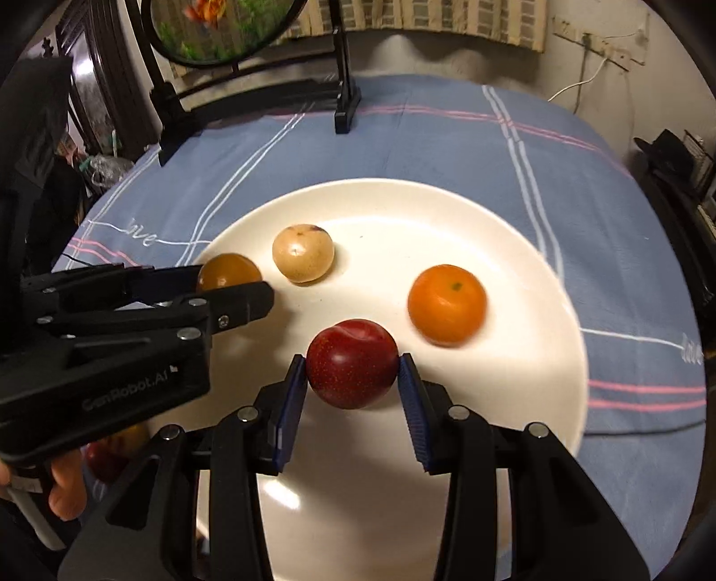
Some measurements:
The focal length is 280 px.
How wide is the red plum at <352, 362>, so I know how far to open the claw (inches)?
roughly 1.6 inches
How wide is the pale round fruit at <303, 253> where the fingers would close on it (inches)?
roughly 1.6 inches
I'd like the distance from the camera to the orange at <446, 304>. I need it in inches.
roughly 5.1 inches
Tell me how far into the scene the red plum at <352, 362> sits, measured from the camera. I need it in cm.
roughly 10.4 centimetres
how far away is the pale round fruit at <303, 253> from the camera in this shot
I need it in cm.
roughly 16.4 centimetres
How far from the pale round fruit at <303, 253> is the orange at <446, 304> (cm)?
roughly 8.9 centimetres
